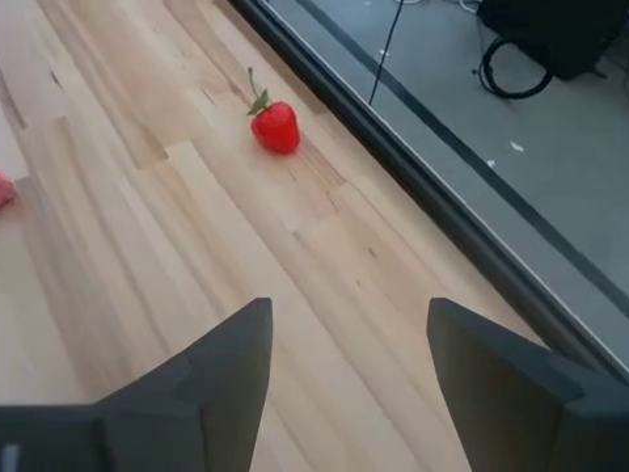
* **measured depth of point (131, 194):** 325 millimeters
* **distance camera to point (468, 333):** 84 millimeters
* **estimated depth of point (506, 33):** 2113 millimeters
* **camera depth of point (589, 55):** 1930 millimeters
